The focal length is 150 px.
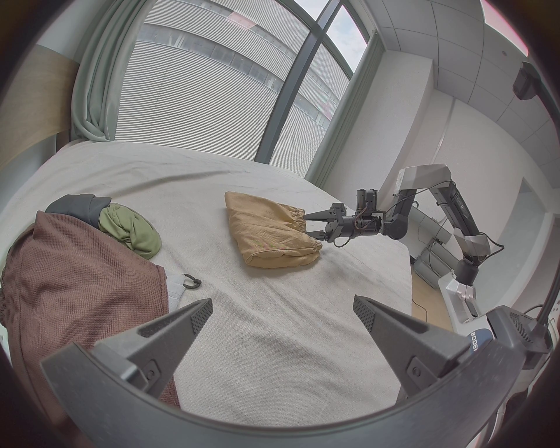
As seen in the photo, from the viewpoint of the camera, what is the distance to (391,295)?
36.8 centimetres

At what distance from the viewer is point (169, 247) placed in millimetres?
236

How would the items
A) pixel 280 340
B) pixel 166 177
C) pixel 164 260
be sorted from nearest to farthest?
pixel 280 340, pixel 164 260, pixel 166 177

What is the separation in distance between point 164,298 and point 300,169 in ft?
6.447

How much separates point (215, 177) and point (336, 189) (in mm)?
1860

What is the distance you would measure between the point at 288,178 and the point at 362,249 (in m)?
0.836

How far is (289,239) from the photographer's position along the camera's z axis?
0.351m

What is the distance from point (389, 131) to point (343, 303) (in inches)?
88.52

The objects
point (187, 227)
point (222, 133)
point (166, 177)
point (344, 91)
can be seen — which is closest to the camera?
point (187, 227)

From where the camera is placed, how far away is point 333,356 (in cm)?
17.8

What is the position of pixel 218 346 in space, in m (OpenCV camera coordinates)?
(-0.076, 0.151, 0.146)

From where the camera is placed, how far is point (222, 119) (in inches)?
40.99

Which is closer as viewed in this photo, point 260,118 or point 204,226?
point 204,226

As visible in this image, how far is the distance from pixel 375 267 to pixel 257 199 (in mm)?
471

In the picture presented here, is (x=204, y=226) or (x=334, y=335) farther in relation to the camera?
(x=204, y=226)

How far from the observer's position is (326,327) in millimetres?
223

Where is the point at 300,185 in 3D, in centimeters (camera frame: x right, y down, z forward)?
(16.6, -30.1, 115.1)

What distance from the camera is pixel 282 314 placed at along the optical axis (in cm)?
22.3

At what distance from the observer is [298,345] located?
18.3cm

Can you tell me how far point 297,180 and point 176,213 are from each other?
110.1 centimetres

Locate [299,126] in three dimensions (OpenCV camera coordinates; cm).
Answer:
(21.7, -108.9, 148.8)

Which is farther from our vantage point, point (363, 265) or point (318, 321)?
point (363, 265)

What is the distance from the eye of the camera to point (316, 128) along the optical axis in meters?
1.636
